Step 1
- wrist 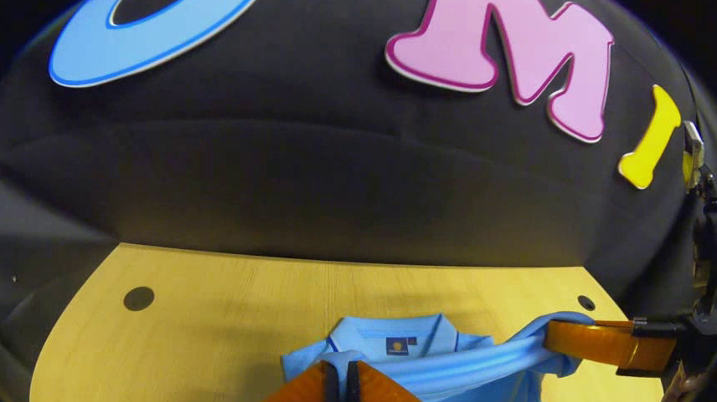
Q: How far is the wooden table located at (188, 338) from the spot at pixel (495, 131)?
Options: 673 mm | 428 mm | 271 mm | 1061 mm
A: 428 mm
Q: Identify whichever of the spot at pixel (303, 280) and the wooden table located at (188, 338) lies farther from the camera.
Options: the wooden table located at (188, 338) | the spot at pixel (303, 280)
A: the spot at pixel (303, 280)
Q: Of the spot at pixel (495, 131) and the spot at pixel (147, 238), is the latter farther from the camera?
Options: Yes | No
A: Yes
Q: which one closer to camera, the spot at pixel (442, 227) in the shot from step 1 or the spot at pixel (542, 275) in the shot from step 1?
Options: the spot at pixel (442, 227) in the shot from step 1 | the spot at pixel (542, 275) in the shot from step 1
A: the spot at pixel (442, 227) in the shot from step 1
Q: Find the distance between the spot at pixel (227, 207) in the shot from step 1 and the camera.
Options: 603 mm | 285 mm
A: 285 mm
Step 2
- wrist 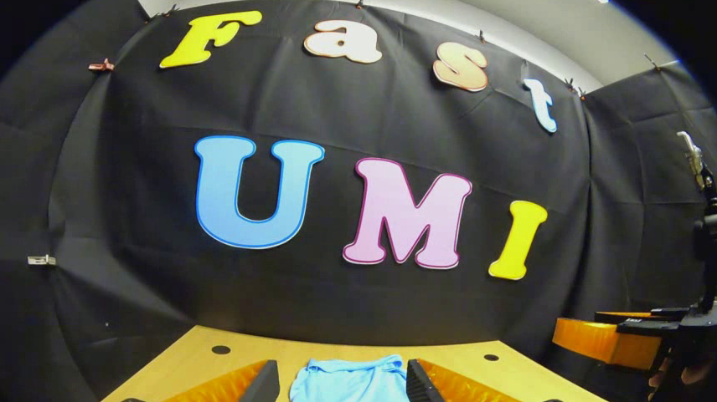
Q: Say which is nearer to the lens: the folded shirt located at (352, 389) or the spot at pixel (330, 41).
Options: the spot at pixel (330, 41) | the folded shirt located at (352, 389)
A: the folded shirt located at (352, 389)
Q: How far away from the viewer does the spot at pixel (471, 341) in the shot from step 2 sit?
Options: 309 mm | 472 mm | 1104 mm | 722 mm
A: 722 mm
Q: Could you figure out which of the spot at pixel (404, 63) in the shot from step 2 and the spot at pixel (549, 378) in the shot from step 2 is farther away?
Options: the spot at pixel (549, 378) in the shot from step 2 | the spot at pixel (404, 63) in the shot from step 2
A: the spot at pixel (404, 63) in the shot from step 2
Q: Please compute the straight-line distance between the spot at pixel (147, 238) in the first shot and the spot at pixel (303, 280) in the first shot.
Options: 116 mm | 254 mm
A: 254 mm
